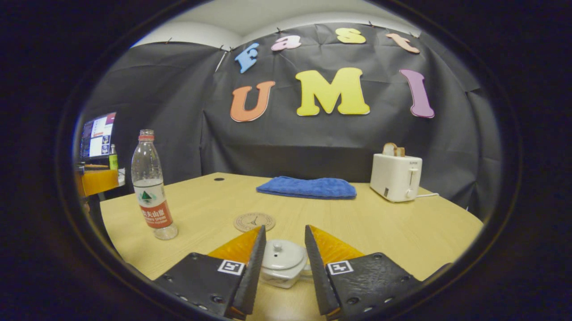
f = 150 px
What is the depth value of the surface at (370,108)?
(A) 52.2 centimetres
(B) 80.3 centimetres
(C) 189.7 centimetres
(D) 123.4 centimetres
A
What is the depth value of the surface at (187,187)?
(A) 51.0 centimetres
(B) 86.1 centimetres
A
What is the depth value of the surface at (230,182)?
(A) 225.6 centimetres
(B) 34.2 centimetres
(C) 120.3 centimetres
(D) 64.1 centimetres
D
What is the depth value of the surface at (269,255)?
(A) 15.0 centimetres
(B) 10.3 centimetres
B
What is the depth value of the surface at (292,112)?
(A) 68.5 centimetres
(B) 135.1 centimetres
A
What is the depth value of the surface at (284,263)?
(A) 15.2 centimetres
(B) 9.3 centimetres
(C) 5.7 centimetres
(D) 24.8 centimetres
B
